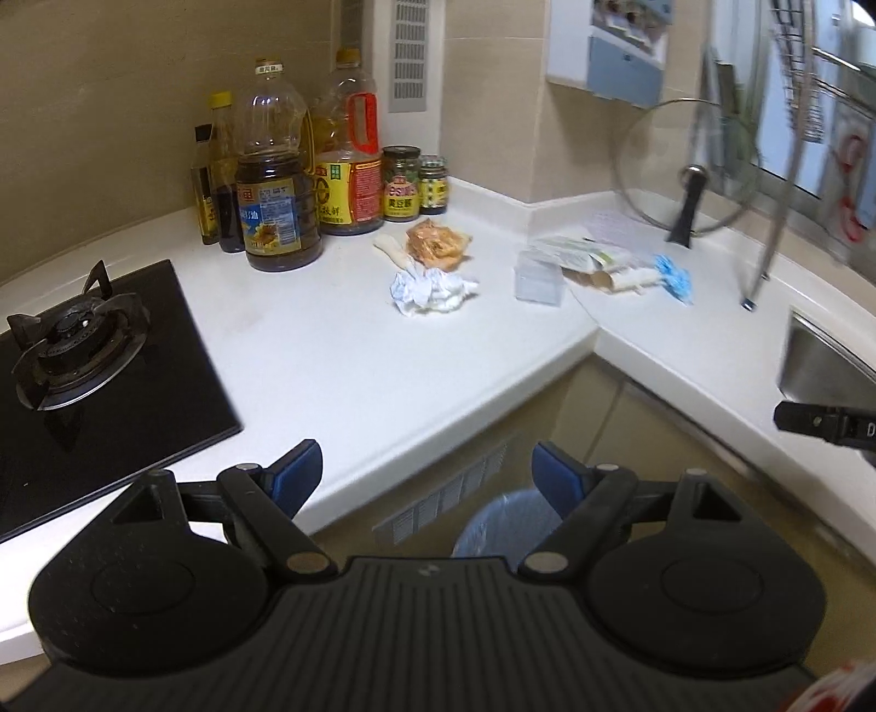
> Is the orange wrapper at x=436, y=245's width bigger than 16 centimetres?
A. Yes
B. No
B. No
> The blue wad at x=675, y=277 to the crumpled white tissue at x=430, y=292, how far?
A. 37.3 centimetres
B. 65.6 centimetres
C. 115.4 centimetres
A. 37.3 centimetres
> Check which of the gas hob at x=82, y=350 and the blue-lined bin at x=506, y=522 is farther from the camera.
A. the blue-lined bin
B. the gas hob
A. the blue-lined bin
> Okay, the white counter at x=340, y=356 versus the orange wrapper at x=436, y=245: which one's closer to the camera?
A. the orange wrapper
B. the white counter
B. the white counter
